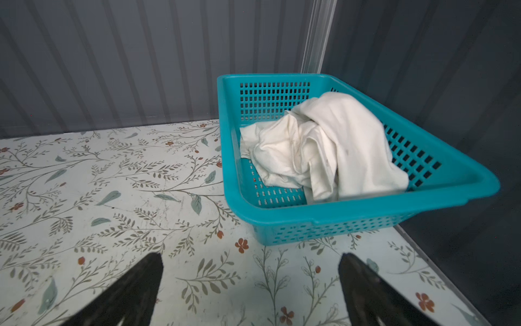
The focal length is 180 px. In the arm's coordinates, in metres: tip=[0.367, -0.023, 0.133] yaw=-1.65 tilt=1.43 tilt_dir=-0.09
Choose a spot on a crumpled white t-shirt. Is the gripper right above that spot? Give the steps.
Crumpled white t-shirt: at (324, 149)
Where the gripper would land: below the image
Gap right in the image ≈ 0.098 m
Gap up in the image ≈ 0.148 m
Image right, in the arm's axes = (cos(yaw), sin(yaw)) = (cos(-1.65), sin(-1.65)) = (-0.079, -0.997)
Image up, in the arm's axes = (-sin(yaw), cos(yaw)) = (0.997, -0.079)
Move = gap right × image right + gap up × image up = 0.098 × (-0.079, -0.997) + 0.148 × (0.997, -0.079) = (0.140, -0.109) m
New position = tip + move = (0.367, -0.023) + (0.140, -0.109) = (0.507, -0.132) m
Length of the move = √(0.140² + (-0.109)²) = 0.177 m
Lined up (within 0.02 m)? 0.177 ≥ 0.02, so no
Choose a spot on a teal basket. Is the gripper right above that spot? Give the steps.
Teal basket: at (366, 217)
Where the gripper would land: below the image
Gap right in the image ≈ 0.091 m
Gap up in the image ≈ 0.041 m
Image right, in the arm's axes = (cos(yaw), sin(yaw)) = (cos(-1.65), sin(-1.65)) = (-0.079, -0.997)
Image up, in the arm's axes = (-sin(yaw), cos(yaw)) = (0.997, -0.079)
Move = gap right × image right + gap up × image up = 0.091 × (-0.079, -0.997) + 0.041 × (0.997, -0.079) = (0.034, -0.094) m
New position = tip + move = (0.367, -0.023) + (0.034, -0.094) = (0.401, -0.117) m
Length of the move = √(0.034² + (-0.094)²) = 0.100 m
Lined up (within 0.02 m)? 0.100 ≥ 0.02, so no
